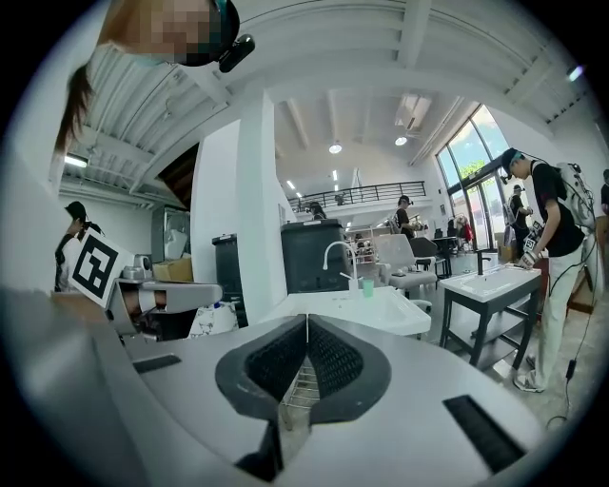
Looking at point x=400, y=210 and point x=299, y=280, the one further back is point x=400, y=210.
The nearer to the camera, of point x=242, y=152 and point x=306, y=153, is point x=242, y=152.
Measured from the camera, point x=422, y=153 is 4.33 meters away.
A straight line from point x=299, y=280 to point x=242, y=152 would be 1.05 meters long.
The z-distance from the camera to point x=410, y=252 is 1.48 meters.
